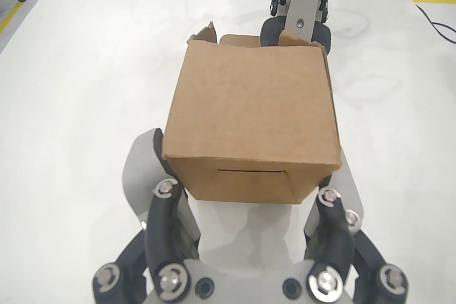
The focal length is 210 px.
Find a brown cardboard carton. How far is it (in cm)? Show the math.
Pixel: (251, 131)
Edges: (170, 109), (335, 119)
Apparent size = √((335 − 170)² + (119 − 109)²) = 165 px
Real size ≈ 7.8 cm
Distance from the camera = focal length × real size ÷ apparent size = 210 × 7.8 ÷ 165 = 9.9 cm
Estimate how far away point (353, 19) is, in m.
0.265
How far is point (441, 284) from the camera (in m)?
0.131
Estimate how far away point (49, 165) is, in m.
0.173
